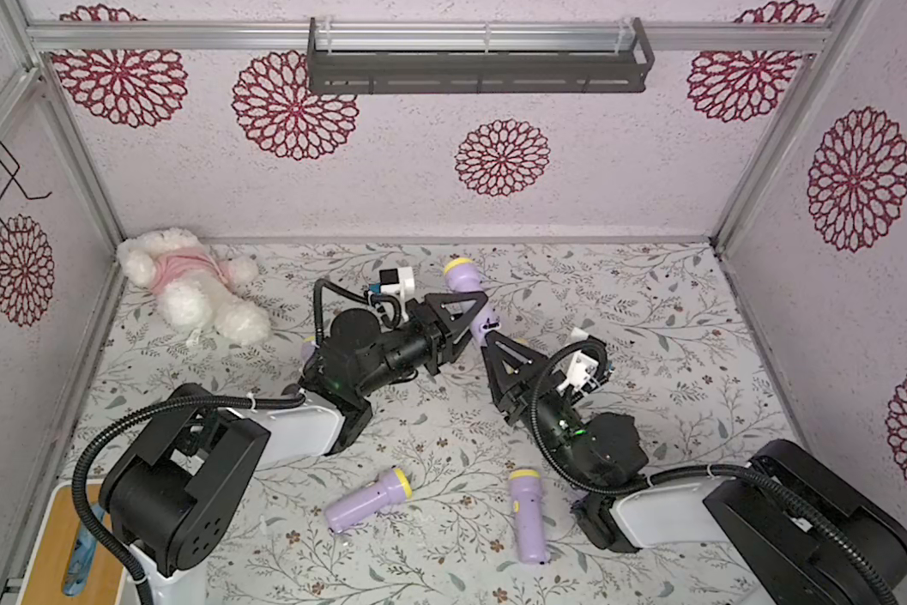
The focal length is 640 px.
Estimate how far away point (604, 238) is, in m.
1.269
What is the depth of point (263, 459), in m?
0.533
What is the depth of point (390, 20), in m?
0.943
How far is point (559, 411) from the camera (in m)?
0.739
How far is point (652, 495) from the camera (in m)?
0.633
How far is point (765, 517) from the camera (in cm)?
48.4
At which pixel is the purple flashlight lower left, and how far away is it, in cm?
(394, 485), 88.6 cm
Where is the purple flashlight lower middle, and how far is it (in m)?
(525, 485), 0.889 m
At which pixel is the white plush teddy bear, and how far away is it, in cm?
(195, 289), 93.2 cm
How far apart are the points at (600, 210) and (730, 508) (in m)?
0.831
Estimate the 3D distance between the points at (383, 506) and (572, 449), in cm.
31.3
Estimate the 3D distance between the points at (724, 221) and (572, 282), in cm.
33.6
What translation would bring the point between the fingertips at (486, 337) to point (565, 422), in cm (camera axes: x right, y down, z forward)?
8.1, 9.4, -6.5
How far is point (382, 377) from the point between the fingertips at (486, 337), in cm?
14.1
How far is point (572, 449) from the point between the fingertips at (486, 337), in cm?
17.4
